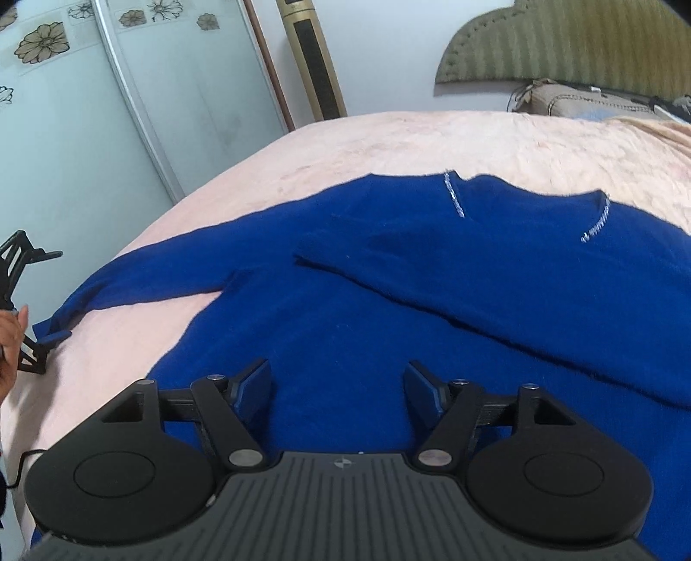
what depth is the surface at x=412, y=110 at
Measure in inches.
50 in.
Need depth of the surface at x=138, y=107 from the camera. Measure in inches.
29 in.
At what distance from the camera does the surface at x=486, y=486 appear? Measure in inches.
2 in.
